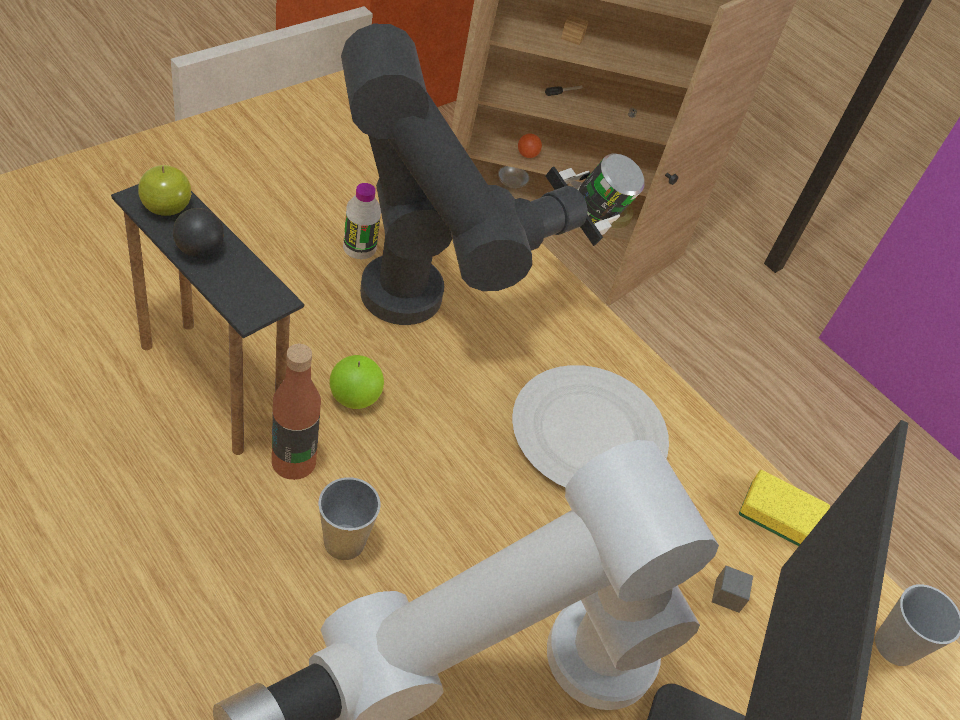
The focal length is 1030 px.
Prompt: Nearer to camera: the bottle at (362, 223), or the block at (732, 589)?
Response: The block

Prompt: Let me know the depth of the plate at (581, 418). [cm]
Response: 153 cm

Prompt: Can you measure the cup at (347, 512) to the block at (732, 589), in cm?
Response: 51 cm

Prompt: What is the depth value of the cup at (347, 512), in cm?
Response: 133 cm

Prompt: how far past the spot at pixel (494, 601) is the spot at pixel (723, 28), depth-wise
[cm]
Response: 115 cm

